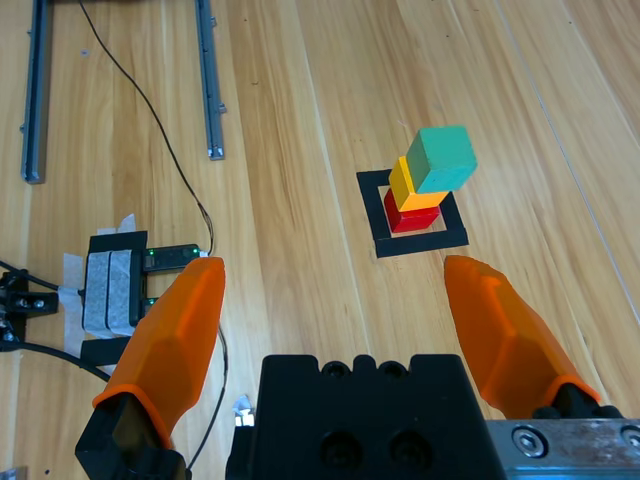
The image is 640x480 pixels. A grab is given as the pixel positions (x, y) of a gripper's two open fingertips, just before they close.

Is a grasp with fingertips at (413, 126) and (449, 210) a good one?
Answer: Yes

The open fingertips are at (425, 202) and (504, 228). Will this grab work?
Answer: No

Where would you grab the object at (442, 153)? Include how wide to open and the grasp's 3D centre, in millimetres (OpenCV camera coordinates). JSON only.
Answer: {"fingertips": [[417, 127], [451, 209]], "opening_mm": 83, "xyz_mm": [97, -69, 333]}

